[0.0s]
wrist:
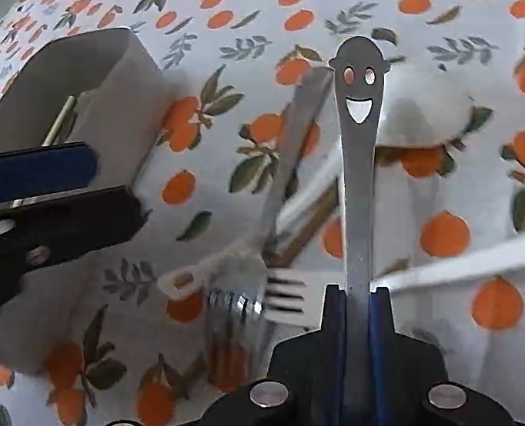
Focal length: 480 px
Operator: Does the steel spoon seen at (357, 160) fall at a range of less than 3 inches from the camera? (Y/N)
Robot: N
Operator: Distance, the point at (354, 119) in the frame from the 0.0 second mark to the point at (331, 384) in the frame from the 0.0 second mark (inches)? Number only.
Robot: 4
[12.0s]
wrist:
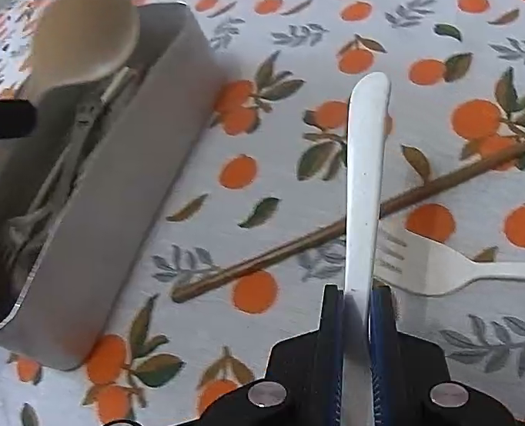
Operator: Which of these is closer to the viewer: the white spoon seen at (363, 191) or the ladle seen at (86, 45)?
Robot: white spoon
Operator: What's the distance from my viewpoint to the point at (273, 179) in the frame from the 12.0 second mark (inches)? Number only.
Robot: 9
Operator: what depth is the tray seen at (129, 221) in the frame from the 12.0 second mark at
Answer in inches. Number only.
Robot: 9
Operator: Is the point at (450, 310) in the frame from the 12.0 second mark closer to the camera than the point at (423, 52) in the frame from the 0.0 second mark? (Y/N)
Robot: Y
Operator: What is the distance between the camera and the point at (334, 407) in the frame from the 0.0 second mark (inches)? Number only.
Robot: 3
